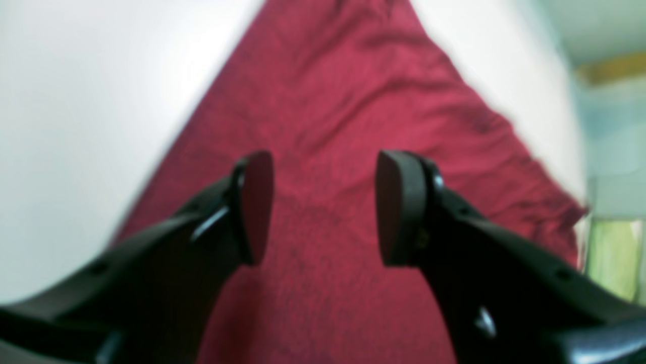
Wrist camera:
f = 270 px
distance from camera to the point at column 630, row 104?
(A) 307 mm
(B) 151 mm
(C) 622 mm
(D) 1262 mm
(C)
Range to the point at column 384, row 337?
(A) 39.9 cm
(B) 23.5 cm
(B)
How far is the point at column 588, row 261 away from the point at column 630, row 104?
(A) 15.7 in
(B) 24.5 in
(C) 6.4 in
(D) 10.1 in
(A)
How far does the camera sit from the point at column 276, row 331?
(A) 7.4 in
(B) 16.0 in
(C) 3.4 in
(A)
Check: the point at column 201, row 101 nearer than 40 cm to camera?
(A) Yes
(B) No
(A)
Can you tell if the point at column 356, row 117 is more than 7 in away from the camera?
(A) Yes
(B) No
(A)
